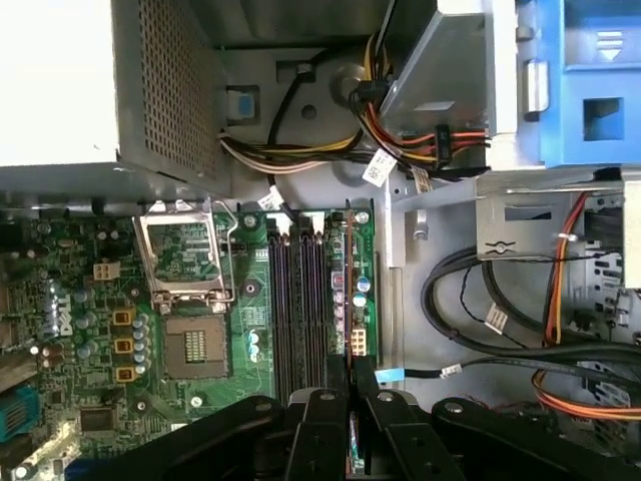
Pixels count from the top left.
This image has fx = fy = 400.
Please tell me the depth of the surface at (x=412, y=169) as seen from the camera. No need to be exact. Spell it out.

twenty-three centimetres

Is the surface at (x=453, y=265) at a shallower depth than the surface at (x=76, y=129)?

no

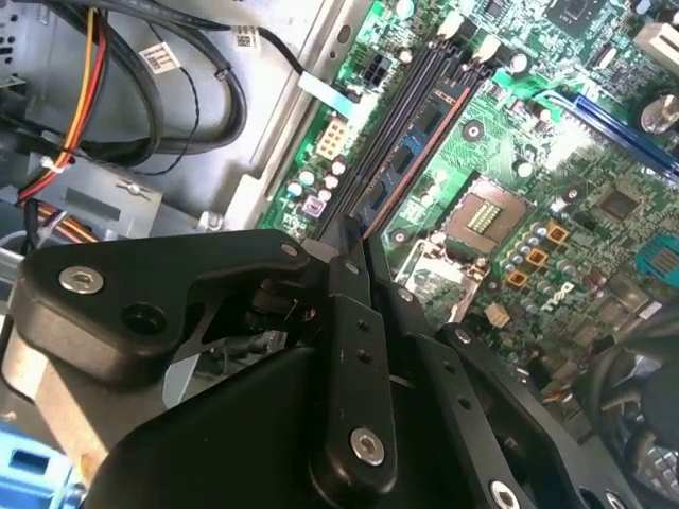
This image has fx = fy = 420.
Please tell me the depth of the surface at (x=351, y=395) as seen from the camera. No need to be exact. Spell it out.

seven centimetres

Is the surface at (x=446, y=317) at a shallower depth than the surface at (x=453, y=426)?

no

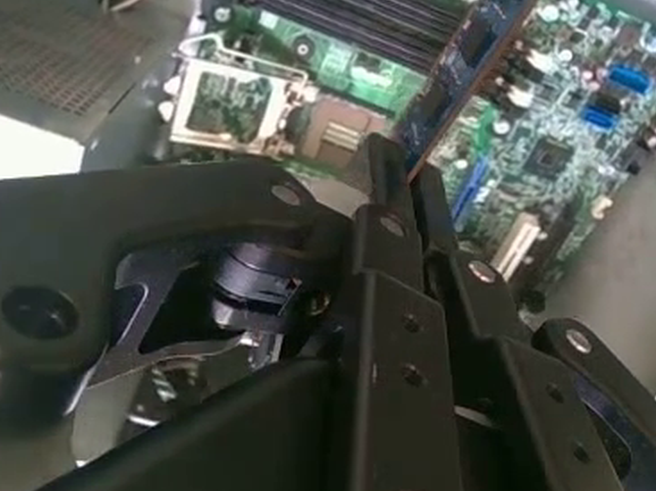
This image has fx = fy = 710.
Please tell me the depth of the surface at (x=440, y=349) as seen from the camera. No need to be exact. Spell it out.

nine centimetres

Is the surface at (x=510, y=52) at a shallower depth than the surface at (x=243, y=181)?

no

